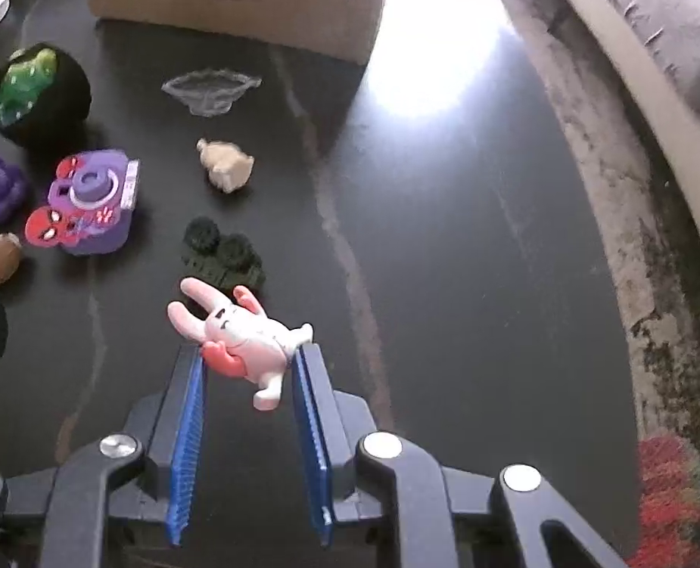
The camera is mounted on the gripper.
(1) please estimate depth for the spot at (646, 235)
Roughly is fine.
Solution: 83 cm
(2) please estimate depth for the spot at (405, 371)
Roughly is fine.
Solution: 20 cm
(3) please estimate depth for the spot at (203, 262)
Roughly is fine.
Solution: 18 cm
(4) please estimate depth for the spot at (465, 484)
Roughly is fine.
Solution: 8 cm
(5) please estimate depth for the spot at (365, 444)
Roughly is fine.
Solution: 8 cm
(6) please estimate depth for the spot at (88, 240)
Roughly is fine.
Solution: 19 cm
